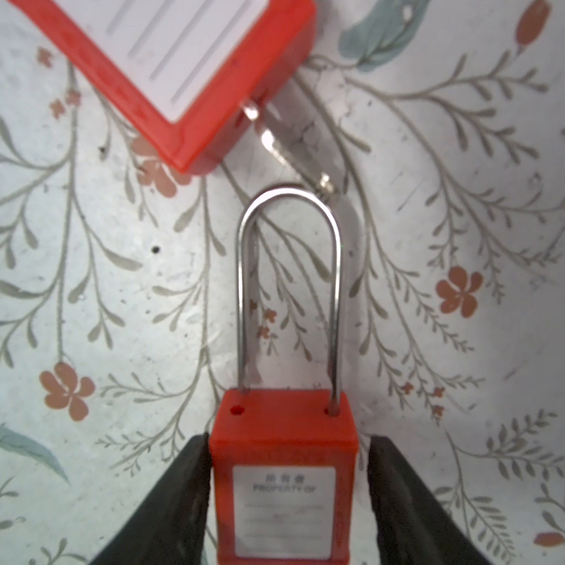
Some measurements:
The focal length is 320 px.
In 3D, how far are the fingertips from the red padlock @ 282,509?
1.8 centimetres
